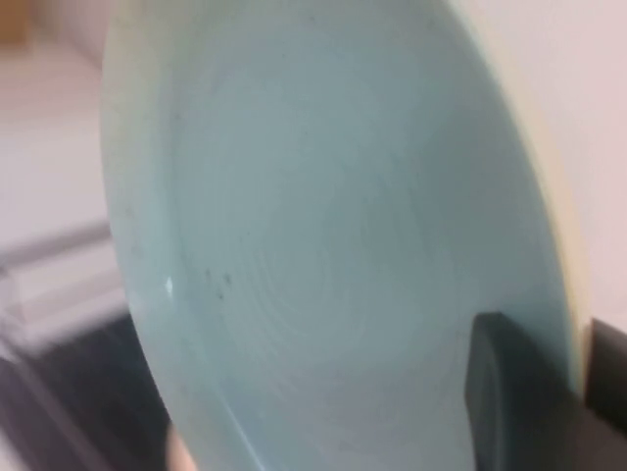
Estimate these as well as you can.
Measured from the camera, is the spot at pixel (28, 379) farther than the spot at pixel (534, 378)? (Y/N) -> Y
how far past the spot at pixel (625, 149) is the spot at pixel (110, 406), depth-wise -> roughly 21.4 centimetres
By how much does the camera's distance to the spot at pixel (25, 343) exceed its distance to the spot at pixel (506, 335)? -> roughly 41.7 centimetres
